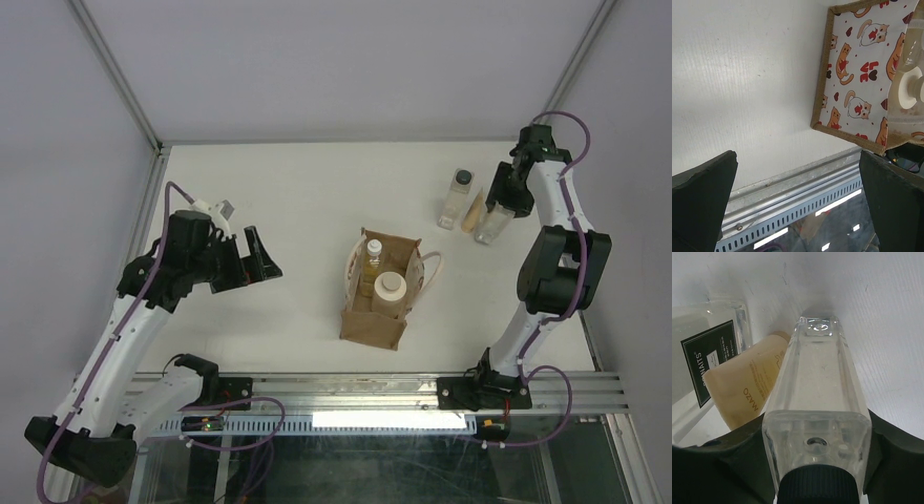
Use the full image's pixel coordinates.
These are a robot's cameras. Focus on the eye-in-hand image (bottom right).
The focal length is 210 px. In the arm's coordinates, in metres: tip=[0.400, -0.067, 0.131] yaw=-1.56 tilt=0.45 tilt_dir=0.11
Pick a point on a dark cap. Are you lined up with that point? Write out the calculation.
Dark cap: at (819, 485)
Going straight down, the gripper lands at: (824, 357)
Offset right in the picture ≈ 0.004 m
Offset up in the picture ≈ 0.012 m, after correcting for the viewing angle (in raw pixels, the point is below the landing spot)
Picture right, in the arm's axes = (cos(yaw), sin(yaw)) = (cos(-1.56), sin(-1.56)) = (0.011, -1.000)
Picture up, in the arm's axes = (-sin(yaw), cos(yaw)) = (1.000, 0.011)
Move = offset right × picture right + offset up × picture up = 0.004 × (0.011, -1.000) + 0.012 × (1.000, 0.011) = (0.012, -0.004) m
Target = tip + move = (0.400, -0.067) + (0.012, -0.004) = (0.412, -0.071) m
Distance to move = √(0.012² + (-0.004)²) = 0.013 m
Lined up (within 0.02 m)? 0.013 < 0.02, so yes
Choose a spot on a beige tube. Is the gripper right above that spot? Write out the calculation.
Beige tube: at (747, 386)
Going straight down, the gripper lands at: (824, 357)
Offset right in the picture ≈ -0.049 m
Offset up in the picture ≈ 0.016 m, after correcting for the viewing angle (in raw pixels, the point is below the landing spot)
Picture right, in the arm's axes = (cos(yaw), sin(yaw)) = (cos(-1.56), sin(-1.56)) = (0.011, -1.000)
Picture up, in the arm's axes = (-sin(yaw), cos(yaw)) = (1.000, 0.011)
Move = offset right × picture right + offset up × picture up = -0.049 × (0.011, -1.000) + 0.016 × (1.000, 0.011) = (0.015, 0.049) m
Target = tip + move = (0.400, -0.067) + (0.015, 0.049) = (0.415, -0.018) m
Distance to move = √(0.015² + 0.049²) = 0.051 m
Lined up (within 0.02 m)? 0.051 ≥ 0.02, so no
